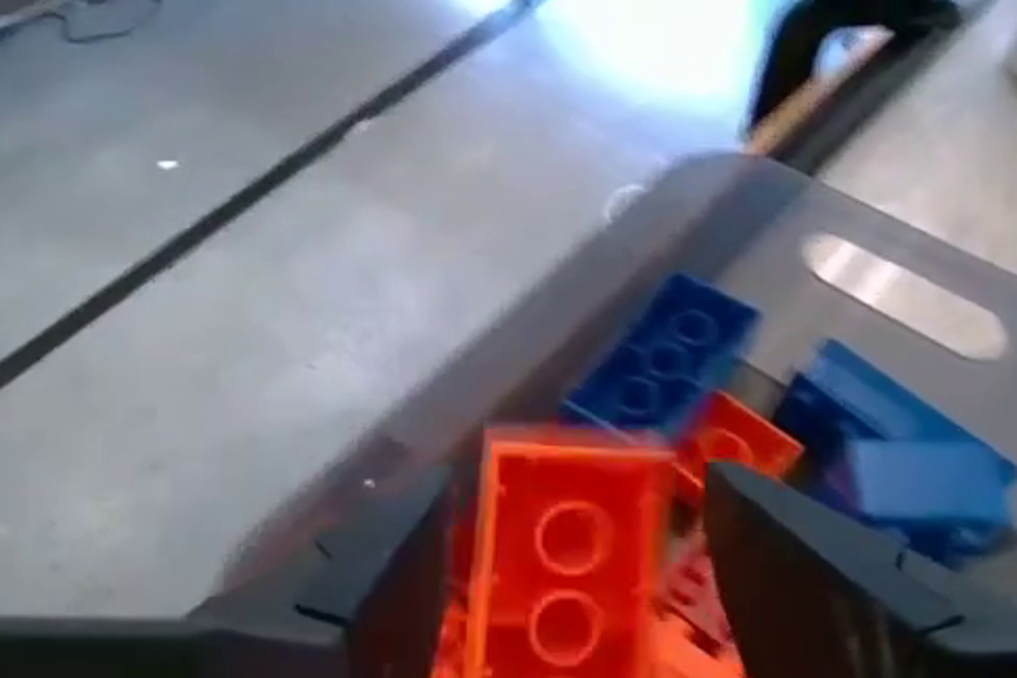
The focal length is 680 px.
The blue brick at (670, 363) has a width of 3.1 cm.
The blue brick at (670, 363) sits 20.7 cm from the camera.
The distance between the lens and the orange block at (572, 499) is 9.8 cm.
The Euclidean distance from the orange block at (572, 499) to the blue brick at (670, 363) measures 11.9 cm.
